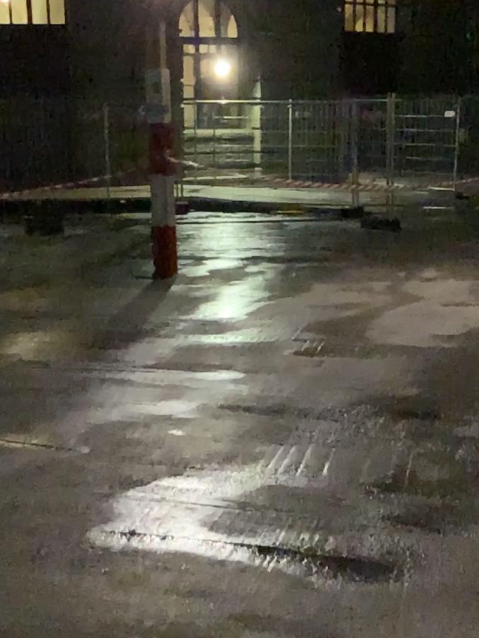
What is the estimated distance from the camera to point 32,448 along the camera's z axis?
491cm

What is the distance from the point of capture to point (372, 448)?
4.91m

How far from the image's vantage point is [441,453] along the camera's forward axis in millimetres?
4823

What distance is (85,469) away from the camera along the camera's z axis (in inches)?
182

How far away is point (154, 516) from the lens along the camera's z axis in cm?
403

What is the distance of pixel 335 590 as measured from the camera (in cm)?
335
